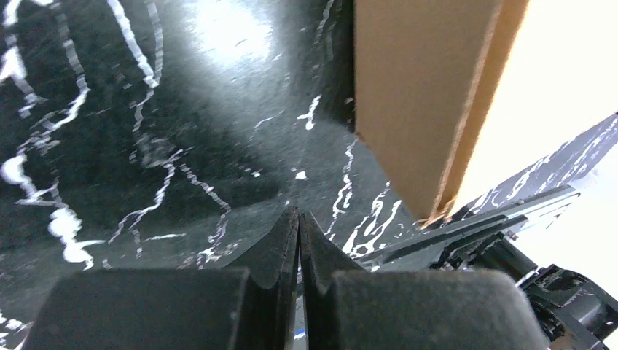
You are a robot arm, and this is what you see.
<question>how far away is the box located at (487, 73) from the camera in this shot
I need it in centimeters. Just the number.</question>
<answer>7.1</answer>
<question>What side-to-side motion aligns the claw with the box? I need it in centimeters.</question>
<answer>right 4.5</answer>
